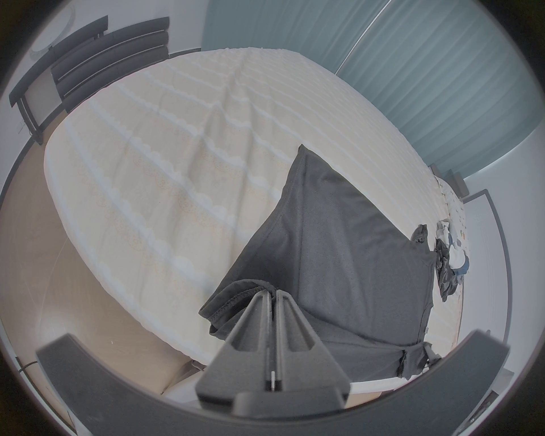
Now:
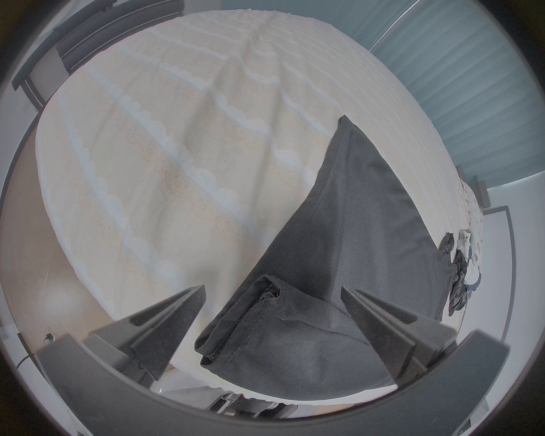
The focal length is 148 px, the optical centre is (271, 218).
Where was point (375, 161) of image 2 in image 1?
[330, 175]
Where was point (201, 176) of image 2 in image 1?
[202, 198]
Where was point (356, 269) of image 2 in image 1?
[320, 256]
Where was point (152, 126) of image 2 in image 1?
[162, 163]
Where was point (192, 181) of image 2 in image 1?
[196, 202]
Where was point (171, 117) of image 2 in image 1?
[176, 157]
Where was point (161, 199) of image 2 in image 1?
[175, 214]
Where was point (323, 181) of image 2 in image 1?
[286, 195]
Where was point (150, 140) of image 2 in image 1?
[163, 174]
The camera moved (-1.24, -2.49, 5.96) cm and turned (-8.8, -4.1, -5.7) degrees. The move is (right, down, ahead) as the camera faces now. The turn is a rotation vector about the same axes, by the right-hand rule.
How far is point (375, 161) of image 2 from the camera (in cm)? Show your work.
In image 1: (330, 175)
Lens distortion: too large to triangulate
Depth by eye ≈ 17.9 cm
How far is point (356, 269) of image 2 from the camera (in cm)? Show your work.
In image 1: (320, 256)
Lens distortion: too large to triangulate
Depth by eye ≈ 14.4 cm
